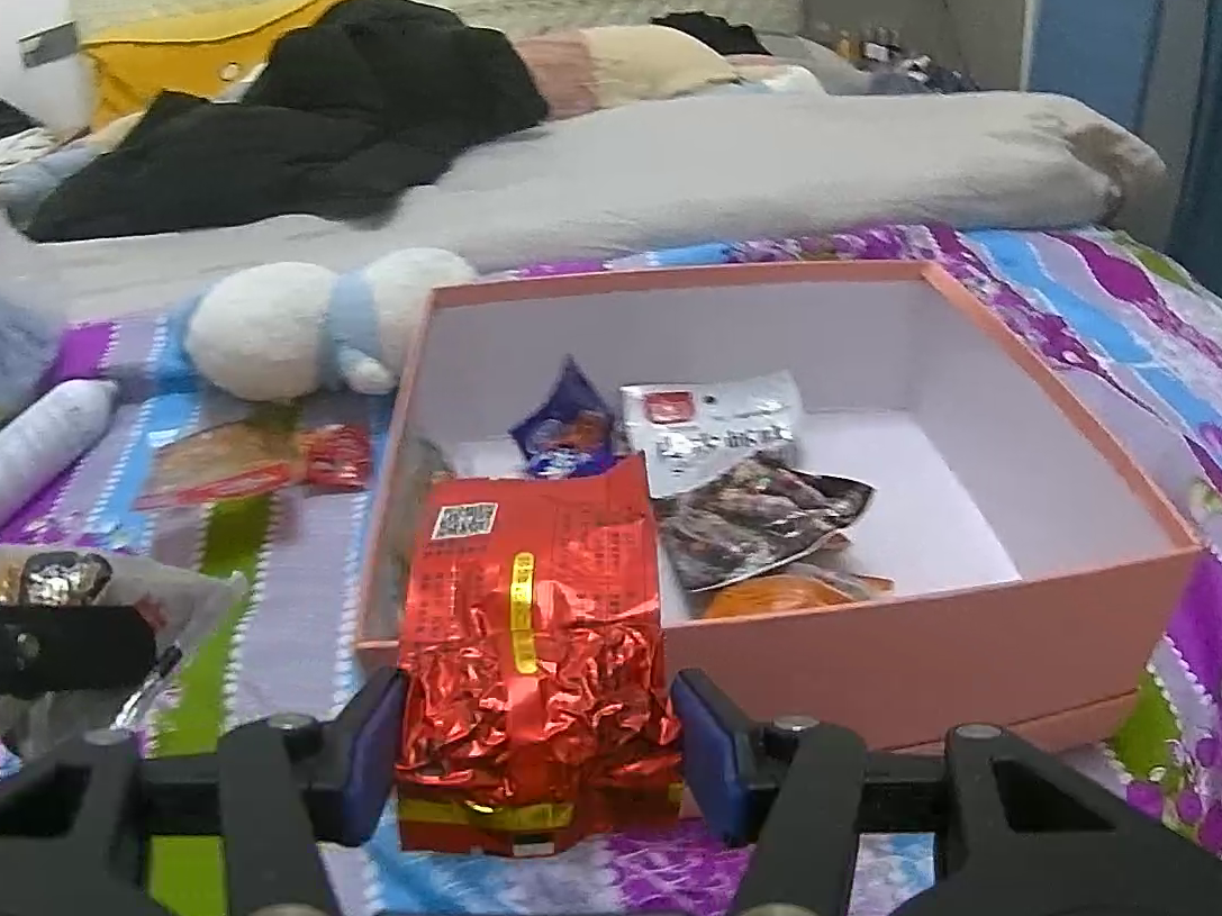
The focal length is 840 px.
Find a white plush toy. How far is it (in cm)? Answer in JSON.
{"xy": [275, 332], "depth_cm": 57.3}
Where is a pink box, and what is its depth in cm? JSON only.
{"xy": [1001, 535], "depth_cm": 44.3}
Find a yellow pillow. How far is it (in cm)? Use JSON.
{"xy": [175, 53], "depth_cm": 158.0}
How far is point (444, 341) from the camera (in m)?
0.530
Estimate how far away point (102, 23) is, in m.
1.622
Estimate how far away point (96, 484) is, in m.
0.574
